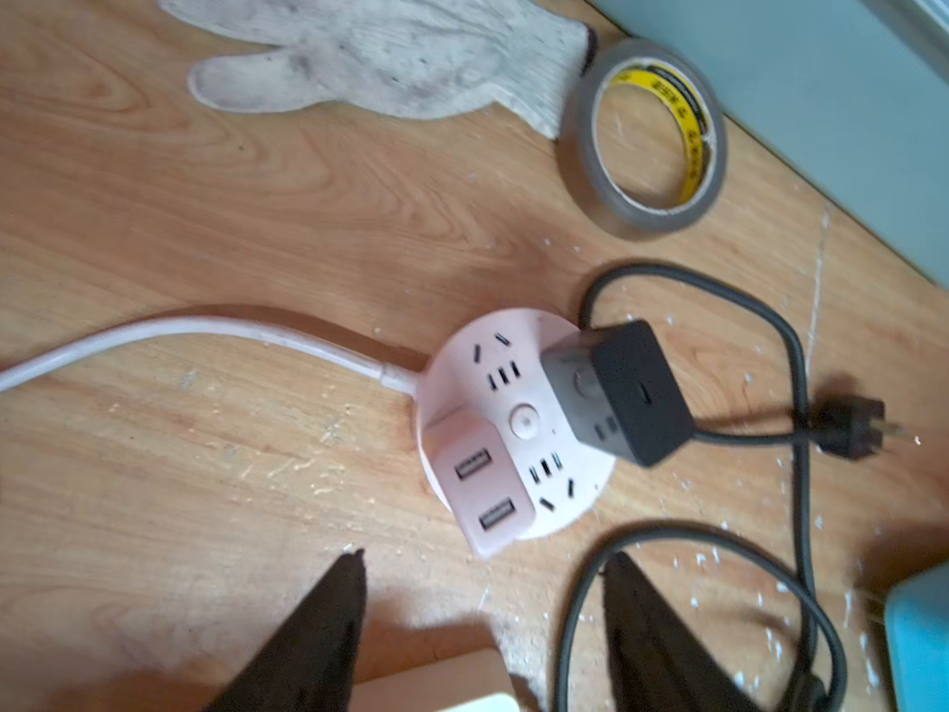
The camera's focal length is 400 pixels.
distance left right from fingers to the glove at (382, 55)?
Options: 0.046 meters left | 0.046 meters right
0.046 meters left
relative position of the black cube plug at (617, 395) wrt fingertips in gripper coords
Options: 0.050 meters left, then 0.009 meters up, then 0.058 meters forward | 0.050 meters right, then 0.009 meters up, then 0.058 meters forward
0.050 meters right, then 0.009 meters up, then 0.058 meters forward
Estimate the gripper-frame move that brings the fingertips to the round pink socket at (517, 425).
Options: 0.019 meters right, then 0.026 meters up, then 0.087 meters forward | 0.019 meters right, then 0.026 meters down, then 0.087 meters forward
0.019 meters right, then 0.026 meters down, then 0.087 meters forward
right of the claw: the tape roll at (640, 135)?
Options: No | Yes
Yes
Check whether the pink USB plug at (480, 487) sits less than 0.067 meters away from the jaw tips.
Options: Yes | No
Yes
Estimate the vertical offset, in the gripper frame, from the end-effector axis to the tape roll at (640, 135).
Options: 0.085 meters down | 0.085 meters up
0.085 meters up
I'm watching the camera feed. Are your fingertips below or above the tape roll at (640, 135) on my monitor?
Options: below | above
below
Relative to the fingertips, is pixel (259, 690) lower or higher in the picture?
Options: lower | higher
lower
